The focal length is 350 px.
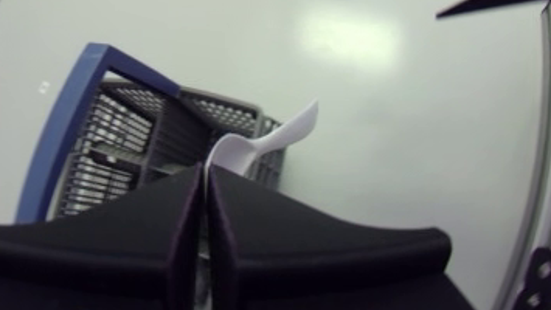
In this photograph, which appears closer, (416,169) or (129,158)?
(129,158)

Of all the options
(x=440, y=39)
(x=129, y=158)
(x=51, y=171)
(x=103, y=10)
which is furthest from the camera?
(x=103, y=10)

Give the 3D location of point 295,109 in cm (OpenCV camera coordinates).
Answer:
(2.1, -4.6, 35.5)

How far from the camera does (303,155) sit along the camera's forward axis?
1.134 feet

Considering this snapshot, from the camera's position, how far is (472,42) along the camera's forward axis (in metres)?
0.34

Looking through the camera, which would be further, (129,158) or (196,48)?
(196,48)

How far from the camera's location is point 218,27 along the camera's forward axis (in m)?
0.39

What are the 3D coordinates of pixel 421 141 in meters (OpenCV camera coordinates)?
(0.145, -0.007, 0.330)

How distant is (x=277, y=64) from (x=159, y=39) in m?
0.15

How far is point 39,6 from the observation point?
446 millimetres

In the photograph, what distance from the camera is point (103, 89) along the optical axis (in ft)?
0.87

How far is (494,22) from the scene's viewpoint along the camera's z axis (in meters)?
0.34

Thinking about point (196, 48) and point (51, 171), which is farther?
point (196, 48)

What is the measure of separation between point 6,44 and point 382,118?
58.4 cm

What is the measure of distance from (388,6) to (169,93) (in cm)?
26.7

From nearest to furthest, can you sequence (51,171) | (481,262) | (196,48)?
(51,171) → (481,262) → (196,48)

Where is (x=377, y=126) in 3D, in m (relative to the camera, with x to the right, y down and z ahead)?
(0.102, -0.025, 0.339)

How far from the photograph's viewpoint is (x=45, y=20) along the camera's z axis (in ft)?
1.43

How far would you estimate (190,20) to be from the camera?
1.287ft

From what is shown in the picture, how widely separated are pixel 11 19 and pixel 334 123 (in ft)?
1.85

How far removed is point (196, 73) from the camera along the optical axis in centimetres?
37.8

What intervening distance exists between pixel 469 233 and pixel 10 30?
72.1cm
